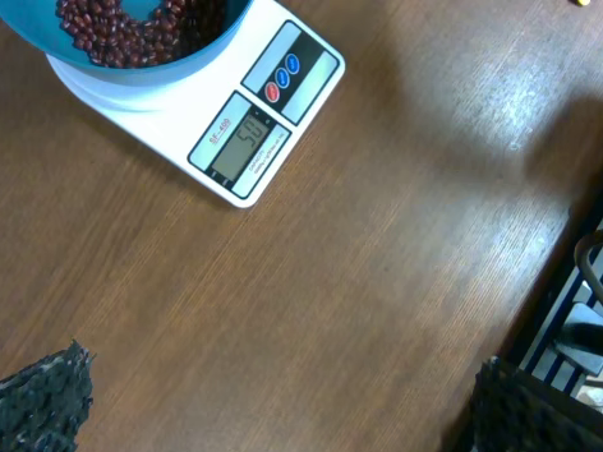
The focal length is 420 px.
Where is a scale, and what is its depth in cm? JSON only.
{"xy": [221, 119], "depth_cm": 32.0}
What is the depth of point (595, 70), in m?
0.393
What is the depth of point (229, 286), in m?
0.336
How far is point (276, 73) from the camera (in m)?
0.329
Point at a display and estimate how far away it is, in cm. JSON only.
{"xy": [239, 151], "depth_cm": 32.4}
